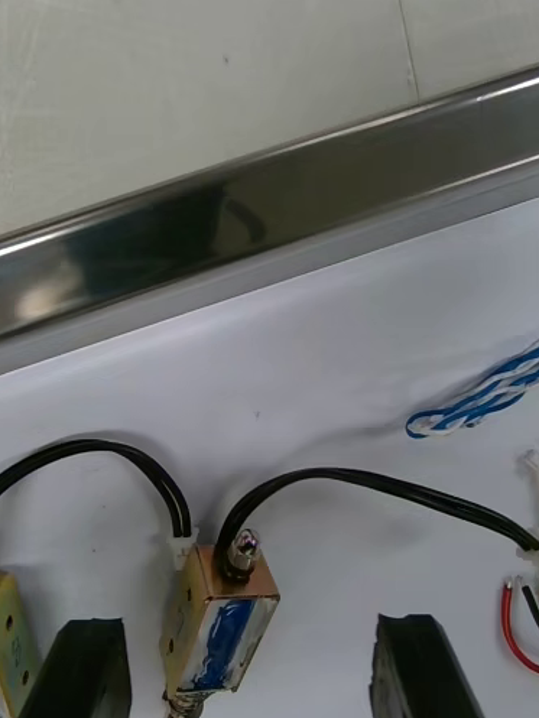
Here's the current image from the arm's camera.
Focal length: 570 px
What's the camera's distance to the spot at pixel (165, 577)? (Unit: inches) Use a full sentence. The spot at pixel (165, 577) is at a depth of 4.8 inches.
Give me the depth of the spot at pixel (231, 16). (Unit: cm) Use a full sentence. The camera is separated from the spot at pixel (231, 16) by 9.4 centimeters.
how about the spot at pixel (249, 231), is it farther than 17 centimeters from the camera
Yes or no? no
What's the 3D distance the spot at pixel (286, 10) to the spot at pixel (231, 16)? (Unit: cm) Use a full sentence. A straight line from the spot at pixel (286, 10) to the spot at pixel (231, 16) would be 0.9 centimeters long.
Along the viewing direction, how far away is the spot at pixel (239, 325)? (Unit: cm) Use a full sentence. The z-distance from the camera to the spot at pixel (239, 325) is 10.7 centimeters.
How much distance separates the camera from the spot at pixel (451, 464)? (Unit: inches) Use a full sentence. The distance from the camera to the spot at pixel (451, 464) is 5.0 inches.
